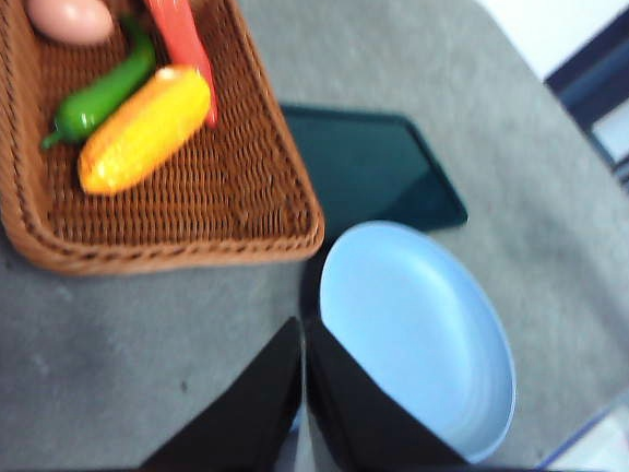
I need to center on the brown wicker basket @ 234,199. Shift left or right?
left

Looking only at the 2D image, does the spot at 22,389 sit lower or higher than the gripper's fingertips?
lower

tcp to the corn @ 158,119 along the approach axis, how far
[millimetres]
234 millimetres

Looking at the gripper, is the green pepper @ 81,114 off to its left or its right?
left

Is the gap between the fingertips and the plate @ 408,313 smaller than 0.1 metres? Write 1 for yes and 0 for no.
0

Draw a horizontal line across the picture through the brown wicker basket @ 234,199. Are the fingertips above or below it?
below

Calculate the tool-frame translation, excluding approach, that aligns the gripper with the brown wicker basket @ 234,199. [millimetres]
left: 57 millimetres, down: 59 millimetres

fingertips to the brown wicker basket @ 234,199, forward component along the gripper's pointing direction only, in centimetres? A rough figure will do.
27 centimetres

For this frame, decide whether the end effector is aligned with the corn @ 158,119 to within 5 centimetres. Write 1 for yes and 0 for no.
0

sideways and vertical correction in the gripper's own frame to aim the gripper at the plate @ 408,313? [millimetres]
right: 92 millimetres, down: 169 millimetres

